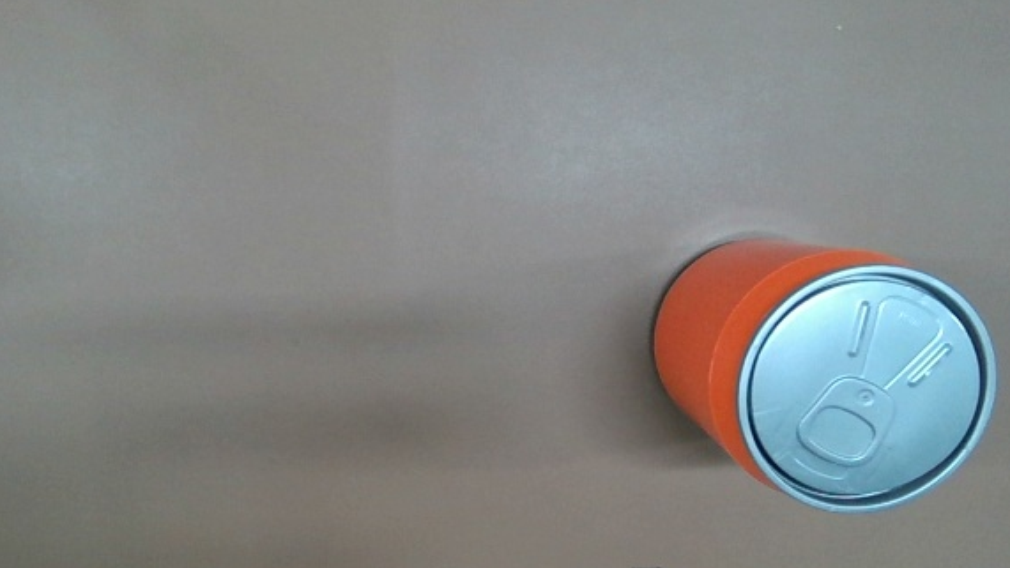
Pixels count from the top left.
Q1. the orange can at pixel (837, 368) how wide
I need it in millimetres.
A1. 169 millimetres

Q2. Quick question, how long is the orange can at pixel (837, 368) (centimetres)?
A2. 25.5 centimetres

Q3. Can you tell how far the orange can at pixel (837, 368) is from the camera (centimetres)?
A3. 44.9 centimetres

